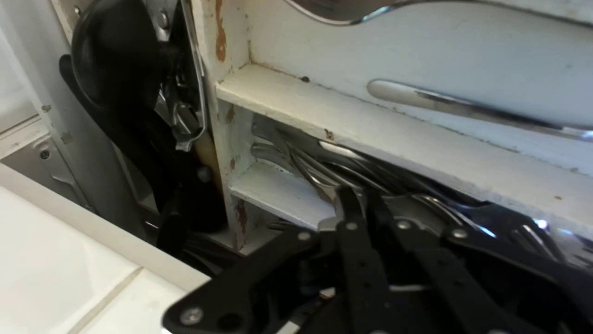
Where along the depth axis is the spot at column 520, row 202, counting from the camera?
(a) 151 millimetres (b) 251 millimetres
(a)
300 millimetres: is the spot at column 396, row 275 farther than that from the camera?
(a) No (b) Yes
(a)
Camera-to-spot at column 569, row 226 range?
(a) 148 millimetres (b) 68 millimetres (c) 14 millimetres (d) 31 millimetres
(a)
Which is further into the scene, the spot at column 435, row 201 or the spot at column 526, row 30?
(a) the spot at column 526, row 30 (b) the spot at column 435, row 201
(b)
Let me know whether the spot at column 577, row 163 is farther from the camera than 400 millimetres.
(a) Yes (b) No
(b)
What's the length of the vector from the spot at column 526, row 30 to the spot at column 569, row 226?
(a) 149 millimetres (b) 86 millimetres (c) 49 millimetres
(b)
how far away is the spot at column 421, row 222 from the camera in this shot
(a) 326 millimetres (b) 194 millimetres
(b)
